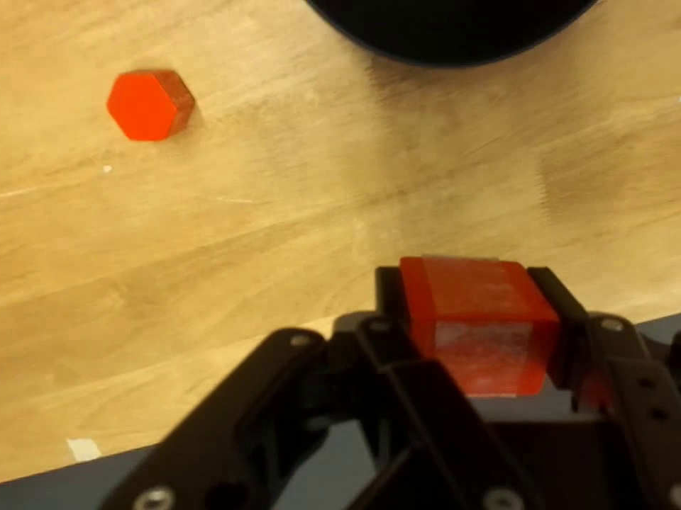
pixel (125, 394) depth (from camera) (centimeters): 41.5
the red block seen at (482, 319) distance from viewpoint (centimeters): 13.2
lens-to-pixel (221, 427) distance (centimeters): 9.1
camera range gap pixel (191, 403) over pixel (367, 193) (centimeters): 8.5
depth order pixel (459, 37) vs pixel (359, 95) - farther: pixel (359, 95)
